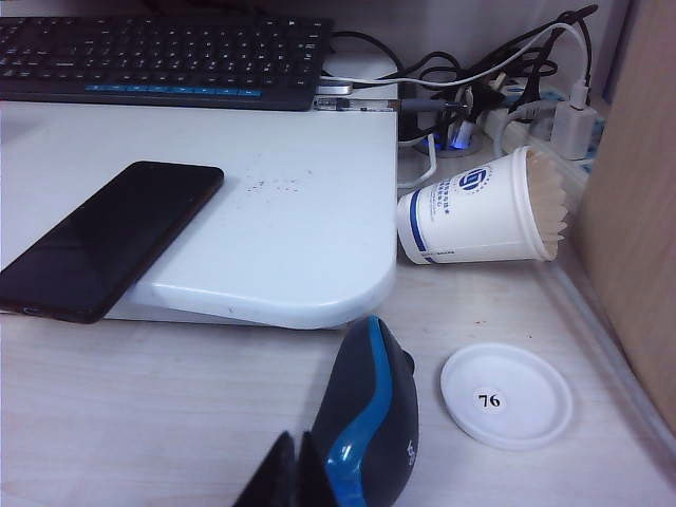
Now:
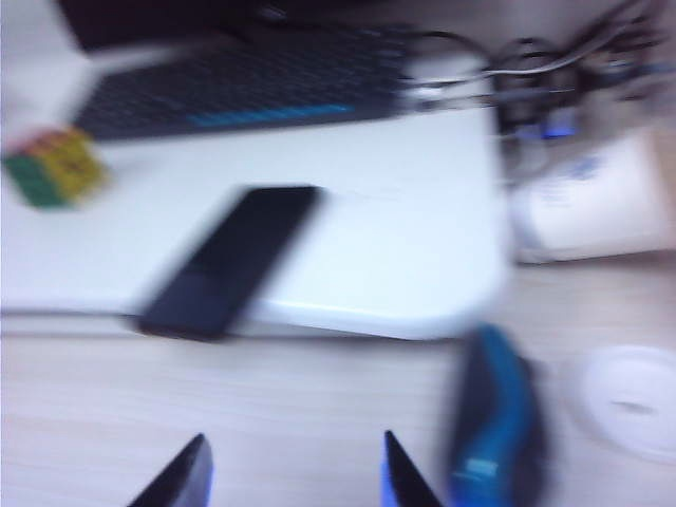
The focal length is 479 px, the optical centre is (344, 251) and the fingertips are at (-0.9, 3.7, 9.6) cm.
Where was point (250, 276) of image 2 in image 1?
[129, 254]
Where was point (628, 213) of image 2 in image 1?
[501, 224]
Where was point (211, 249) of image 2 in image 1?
[84, 223]
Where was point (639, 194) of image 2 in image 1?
[511, 207]
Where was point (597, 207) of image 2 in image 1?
[474, 216]
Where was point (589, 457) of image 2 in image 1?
[449, 444]
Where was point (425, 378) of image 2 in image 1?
[302, 367]
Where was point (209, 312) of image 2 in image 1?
[78, 290]
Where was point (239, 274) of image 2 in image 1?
[117, 251]
